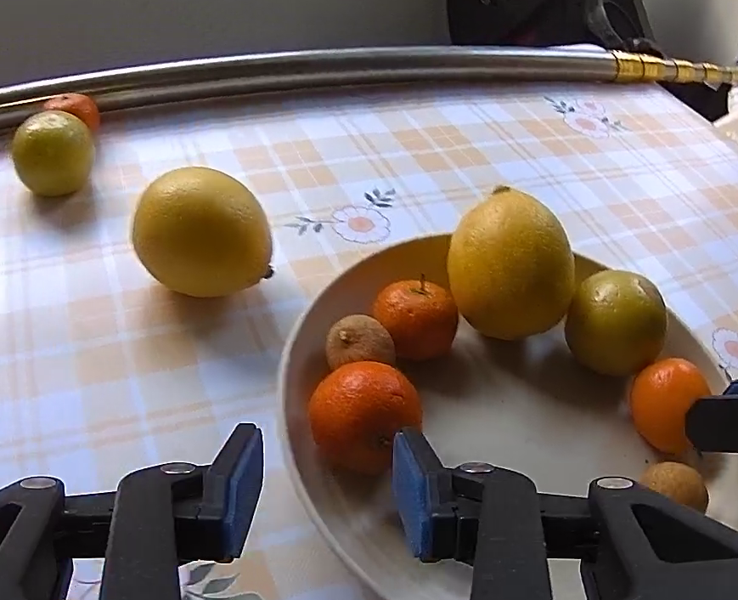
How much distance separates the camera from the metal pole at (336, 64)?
43.0 centimeters.
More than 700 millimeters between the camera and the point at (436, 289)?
Nope.
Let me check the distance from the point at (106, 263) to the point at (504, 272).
18.2 centimeters.
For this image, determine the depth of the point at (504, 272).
25.1 centimeters.
